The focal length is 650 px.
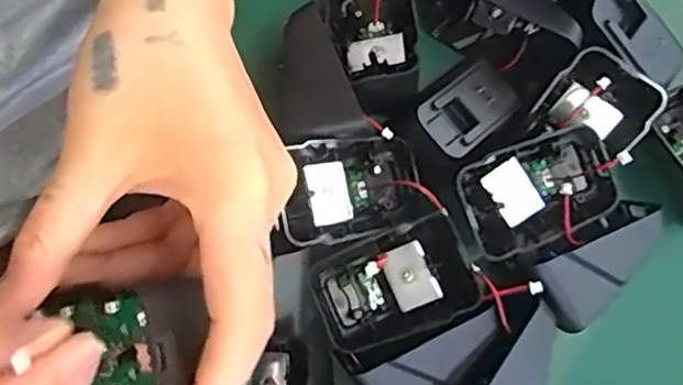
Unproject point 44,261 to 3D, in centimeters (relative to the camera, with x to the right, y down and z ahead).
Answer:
(-8.9, 2.0, 19.2)

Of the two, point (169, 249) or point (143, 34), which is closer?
point (143, 34)

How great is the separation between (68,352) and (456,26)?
0.840ft

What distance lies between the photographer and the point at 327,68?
0.954 ft

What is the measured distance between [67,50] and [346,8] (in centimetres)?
14.2

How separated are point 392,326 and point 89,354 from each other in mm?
159

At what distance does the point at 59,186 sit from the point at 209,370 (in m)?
0.072

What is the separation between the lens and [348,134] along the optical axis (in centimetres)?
29.6

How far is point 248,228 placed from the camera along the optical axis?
0.616 feet

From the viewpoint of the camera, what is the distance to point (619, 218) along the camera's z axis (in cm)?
33.0

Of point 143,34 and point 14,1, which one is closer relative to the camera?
point 143,34

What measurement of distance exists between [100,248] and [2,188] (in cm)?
17.0

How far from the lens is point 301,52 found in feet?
0.970

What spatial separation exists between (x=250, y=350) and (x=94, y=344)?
43 millimetres

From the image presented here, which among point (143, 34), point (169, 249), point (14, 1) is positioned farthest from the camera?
point (14, 1)

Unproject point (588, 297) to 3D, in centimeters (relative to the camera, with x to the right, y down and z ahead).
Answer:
(10.6, 4.4, 29.8)

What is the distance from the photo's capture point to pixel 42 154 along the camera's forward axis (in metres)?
0.360

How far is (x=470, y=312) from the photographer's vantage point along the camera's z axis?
0.287 meters

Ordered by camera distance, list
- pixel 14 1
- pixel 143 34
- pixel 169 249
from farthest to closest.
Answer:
pixel 14 1
pixel 169 249
pixel 143 34

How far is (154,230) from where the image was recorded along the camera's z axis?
0.783ft

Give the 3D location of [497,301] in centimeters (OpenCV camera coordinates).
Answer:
(6.5, 4.5, 28.8)

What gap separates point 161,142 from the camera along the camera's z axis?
0.641ft
